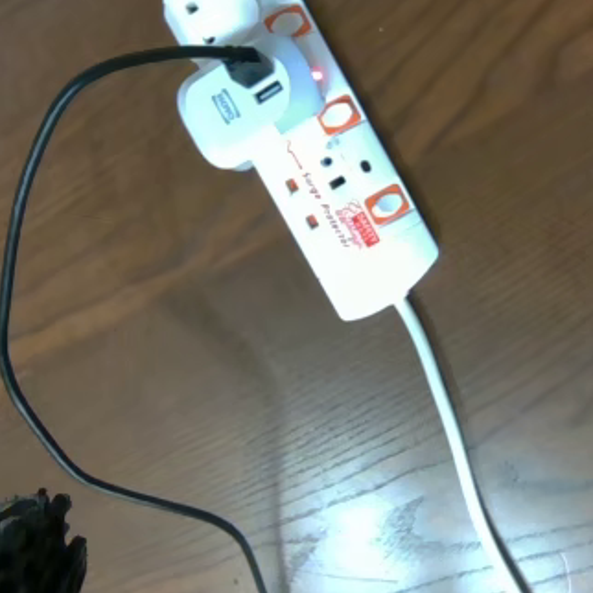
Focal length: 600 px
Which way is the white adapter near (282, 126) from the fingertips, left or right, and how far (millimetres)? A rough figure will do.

It comes to 32 millimeters left.

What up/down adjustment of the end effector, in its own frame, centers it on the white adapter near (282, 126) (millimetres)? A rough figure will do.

30 millimeters up in the wrist view.

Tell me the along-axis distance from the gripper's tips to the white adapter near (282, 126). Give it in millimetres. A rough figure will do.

Still 231 millimeters.

